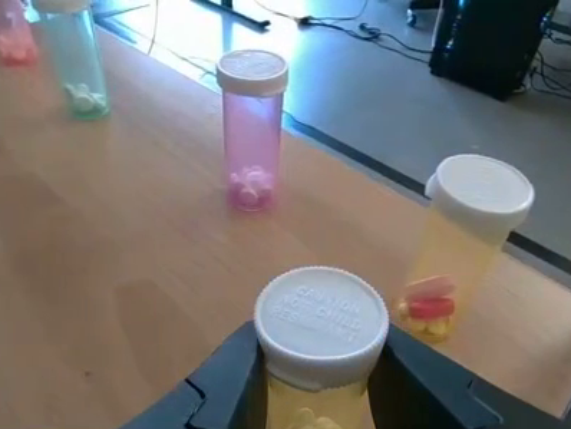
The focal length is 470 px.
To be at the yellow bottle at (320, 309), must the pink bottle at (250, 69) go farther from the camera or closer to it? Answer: Closer
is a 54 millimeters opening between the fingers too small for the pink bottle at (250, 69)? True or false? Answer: False
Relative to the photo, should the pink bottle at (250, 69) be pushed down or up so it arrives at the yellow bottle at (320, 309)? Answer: Down
